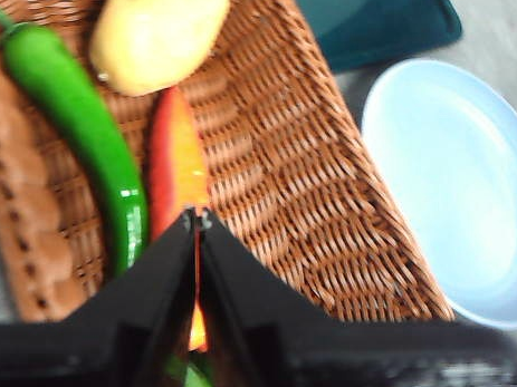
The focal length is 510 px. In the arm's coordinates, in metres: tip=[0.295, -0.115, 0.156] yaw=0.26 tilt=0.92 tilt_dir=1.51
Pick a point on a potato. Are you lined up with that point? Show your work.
Potato: at (160, 18)
Where the gripper would land if lowered straight down: (87, 306)
Offset right in the image ≈ 0.010 m
Offset up in the image ≈ 0.127 m
Image right, in the arm's axes = (cos(yaw), sin(yaw)) = (cos(0.26), sin(0.26)) = (0.966, 0.257)
Image up, in the arm's axes = (-sin(yaw), cos(yaw)) = (-0.257, 0.966)
Move = offset right × image right + offset up × image up = 0.010 × (0.966, 0.257) + 0.127 × (-0.257, 0.966) = (-0.023, 0.125) m
Target = tip + move = (0.295, -0.115) + (-0.023, 0.125) = (0.272, 0.010) m
Length of the move = √((-0.023)² + 0.125²) = 0.127 m
Lined up (within 0.02 m)? 0.127 ≥ 0.02, so no
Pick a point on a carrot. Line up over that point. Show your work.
Carrot: at (179, 161)
Where the gripper would land if lowered straight down: (87, 306)
Offset right in the image ≈ 0.033 m
Offset up in the image ≈ 0.067 m
Image right, in the arm's axes = (cos(yaw), sin(yaw)) = (cos(0.26), sin(0.26)) = (0.966, 0.257)
Image up, in the arm's axes = (-sin(yaw), cos(yaw)) = (-0.257, 0.966)
Move = offset right × image right + offset up × image up = 0.033 × (0.966, 0.257) + 0.067 × (-0.257, 0.966) = (0.015, 0.073) m
Target = tip + move = (0.295, -0.115) + (0.015, 0.073) = (0.310, -0.042) m
Length of the move = √(0.015² + 0.073²) = 0.075 m
Already lined up (within 0.02 m)? 0.075 ≥ 0.02, so no
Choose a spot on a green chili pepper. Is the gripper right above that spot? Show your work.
Green chili pepper: at (84, 132)
Where the gripper would land if lowered straight down: (87, 306)
Offset right in the image ≈ -0.017 m
Offset up in the image ≈ 0.074 m
Image right, in the arm's axes = (cos(yaw), sin(yaw)) = (cos(0.26), sin(0.26)) = (0.966, 0.257)
Image up, in the arm's axes = (-sin(yaw), cos(yaw)) = (-0.257, 0.966)
Move = offset right × image right + offset up × image up = -0.017 × (0.966, 0.257) + 0.074 × (-0.257, 0.966) = (-0.035, 0.067) m
Target = tip + move = (0.295, -0.115) + (-0.035, 0.067) = (0.260, -0.048) m
Length of the move = √((-0.035)² + 0.067²) = 0.076 m
Lined up (within 0.02 m)? 0.076 ≥ 0.02, so no
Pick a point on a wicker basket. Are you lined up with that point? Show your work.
Wicker basket: at (299, 155)
Where the gripper would land if lowered straight down: (87, 306)
Offset right in the image ≈ 0.112 m
Offset up in the image ≈ 0.085 m
Image right, in the arm's axes = (cos(yaw), sin(yaw)) = (cos(0.26), sin(0.26)) = (0.966, 0.257)
Image up, in the arm's axes = (-sin(yaw), cos(yaw)) = (-0.257, 0.966)
Move = offset right × image right + offset up × image up = 0.112 × (0.966, 0.257) + 0.085 × (-0.257, 0.966) = (0.086, 0.111) m
Target = tip + move = (0.295, -0.115) + (0.086, 0.111) = (0.381, -0.004) m
Length of the move = √(0.086² + 0.111²) = 0.140 m
Lined up (within 0.02 m)? 0.140 ≥ 0.02, so no
